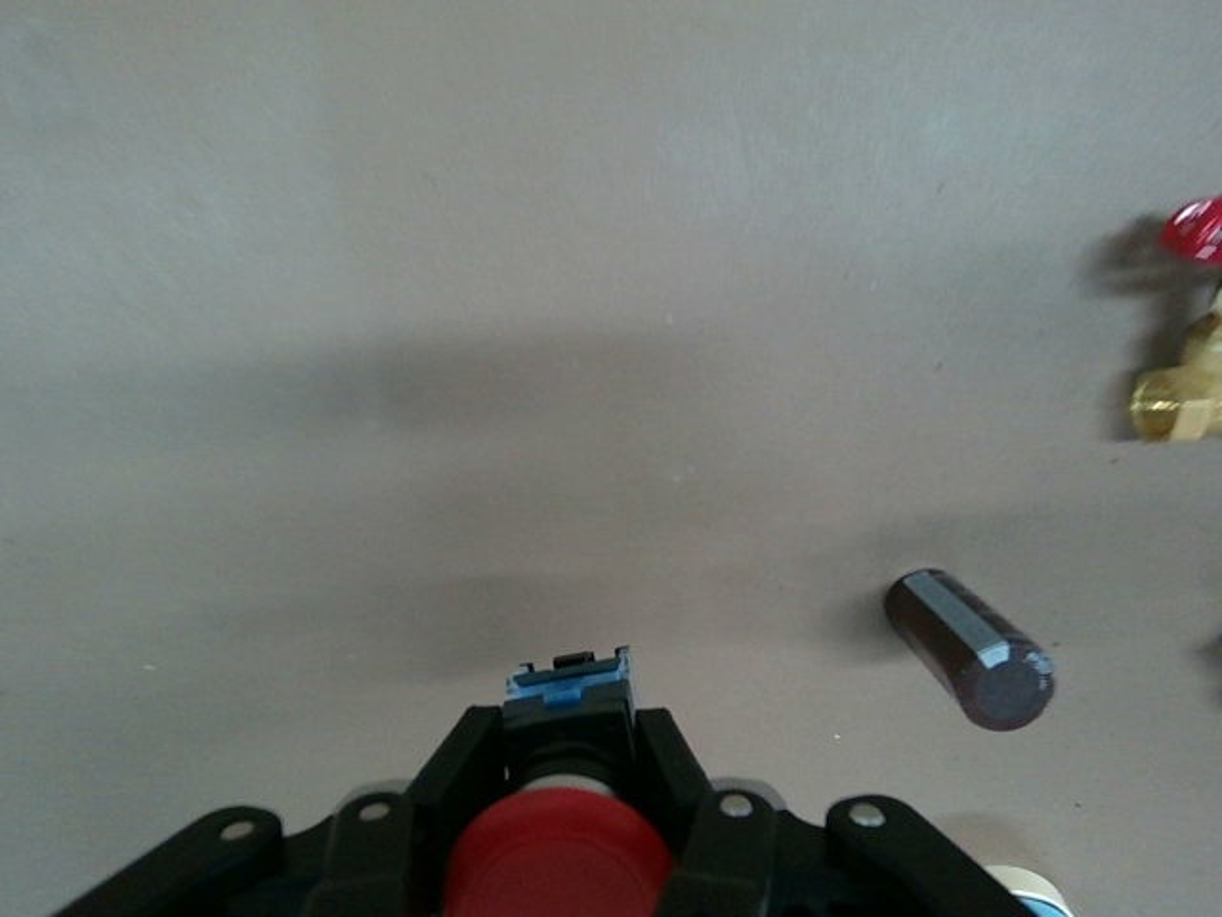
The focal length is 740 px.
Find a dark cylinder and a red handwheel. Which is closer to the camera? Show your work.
Dark cylinder: at (990, 667), depth ≈ 21.3 cm
Red handwheel: at (569, 830), depth ≈ 11.1 cm
Compare the depths: 11.1 < 21.3
Closer to the camera: red handwheel
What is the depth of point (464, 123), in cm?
23.4
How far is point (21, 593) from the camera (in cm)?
28.9
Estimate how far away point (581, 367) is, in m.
0.255
